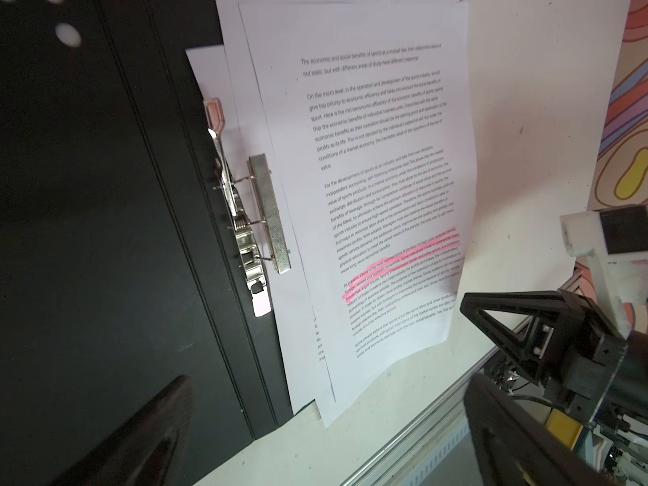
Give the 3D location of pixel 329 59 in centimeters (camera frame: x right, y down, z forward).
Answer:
(0.3, -11.6, 18.2)

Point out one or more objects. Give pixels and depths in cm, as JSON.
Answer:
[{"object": "silver metal clip", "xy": [269, 211], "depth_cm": 16.3}]

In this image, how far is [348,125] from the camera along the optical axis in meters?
0.20

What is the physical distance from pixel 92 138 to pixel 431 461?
1.750 feet

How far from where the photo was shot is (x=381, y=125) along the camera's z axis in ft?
0.72

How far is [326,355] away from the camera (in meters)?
0.24

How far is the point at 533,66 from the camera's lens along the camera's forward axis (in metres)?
0.32

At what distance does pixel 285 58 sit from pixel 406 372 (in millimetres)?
326

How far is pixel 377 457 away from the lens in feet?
1.10

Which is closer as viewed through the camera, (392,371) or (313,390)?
(313,390)

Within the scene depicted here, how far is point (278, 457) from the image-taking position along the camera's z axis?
0.808 feet

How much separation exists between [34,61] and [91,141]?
32mm

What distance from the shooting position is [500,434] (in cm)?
7.7

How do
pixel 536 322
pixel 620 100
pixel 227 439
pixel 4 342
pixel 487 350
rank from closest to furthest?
pixel 4 342, pixel 227 439, pixel 536 322, pixel 487 350, pixel 620 100

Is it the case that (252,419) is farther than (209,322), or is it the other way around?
(252,419)

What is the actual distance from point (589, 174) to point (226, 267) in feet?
2.17

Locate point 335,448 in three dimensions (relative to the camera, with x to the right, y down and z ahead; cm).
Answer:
(1.3, 20.4, 28.9)

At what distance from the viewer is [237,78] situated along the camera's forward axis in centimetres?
15.5
